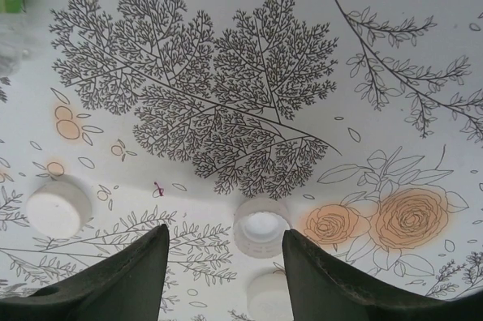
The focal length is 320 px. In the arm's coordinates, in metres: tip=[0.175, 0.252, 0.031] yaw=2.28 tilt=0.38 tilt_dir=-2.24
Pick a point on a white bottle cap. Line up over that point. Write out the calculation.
White bottle cap: pixel (58, 210)
Where the gripper would land: (229, 208)
Gap right in the image ≈ -0.086 m
Gap up in the image ≈ 0.003 m
Image right, in the arm's axes = (cos(yaw), sin(yaw)) = (cos(2.28), sin(2.28)) = (-0.651, 0.759)
Image up, in the arm's axes = (-sin(yaw), cos(yaw)) = (-0.759, -0.651)
Move = gap right · image right + gap up · image up = -0.086 · (-0.651, 0.759) + 0.003 · (-0.759, -0.651) = (0.054, -0.067) m
New position = tip + move = (0.175, 0.252) + (0.054, -0.067) = (0.229, 0.185) m
Distance to move = √(0.054² + (-0.067)²) = 0.086 m
Lined up to begin with (within 0.02 m)? 0.086 ≥ 0.02, so no
